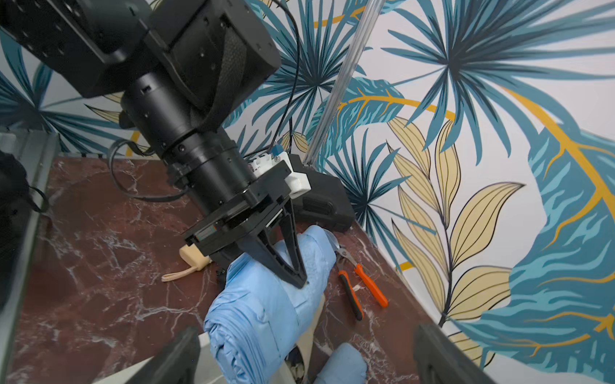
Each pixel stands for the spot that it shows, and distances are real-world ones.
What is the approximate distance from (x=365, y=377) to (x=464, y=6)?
74.8cm

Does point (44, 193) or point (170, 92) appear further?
point (44, 193)

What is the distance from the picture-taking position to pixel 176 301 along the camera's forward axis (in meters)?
0.402

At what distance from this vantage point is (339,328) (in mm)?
479

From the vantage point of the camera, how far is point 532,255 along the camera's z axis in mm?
479

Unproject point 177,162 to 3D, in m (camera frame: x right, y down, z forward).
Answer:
(-0.102, -0.022, 0.194)

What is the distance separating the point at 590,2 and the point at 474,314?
588 mm

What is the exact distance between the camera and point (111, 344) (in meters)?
0.330

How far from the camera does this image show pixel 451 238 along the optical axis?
0.594 meters

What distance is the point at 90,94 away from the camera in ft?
0.569

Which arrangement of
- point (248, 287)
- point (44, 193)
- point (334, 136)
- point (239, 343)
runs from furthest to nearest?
point (334, 136), point (44, 193), point (248, 287), point (239, 343)

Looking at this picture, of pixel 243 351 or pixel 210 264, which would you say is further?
pixel 210 264

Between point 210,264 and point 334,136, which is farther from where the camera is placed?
point 334,136

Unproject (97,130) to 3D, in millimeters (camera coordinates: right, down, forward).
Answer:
(-518, -141, 608)

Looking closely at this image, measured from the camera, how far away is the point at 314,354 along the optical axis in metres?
0.423

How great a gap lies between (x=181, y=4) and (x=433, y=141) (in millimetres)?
618

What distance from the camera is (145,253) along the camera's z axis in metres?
0.443

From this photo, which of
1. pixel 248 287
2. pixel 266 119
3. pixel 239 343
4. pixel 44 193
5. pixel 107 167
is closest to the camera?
pixel 239 343

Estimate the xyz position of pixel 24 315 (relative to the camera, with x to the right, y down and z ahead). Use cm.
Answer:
(-37.2, 15.1, 31.9)

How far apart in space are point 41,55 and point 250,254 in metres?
0.187

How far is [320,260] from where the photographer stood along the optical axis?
26.1 cm

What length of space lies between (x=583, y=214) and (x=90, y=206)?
0.901 meters

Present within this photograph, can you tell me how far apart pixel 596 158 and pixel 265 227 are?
0.577 metres
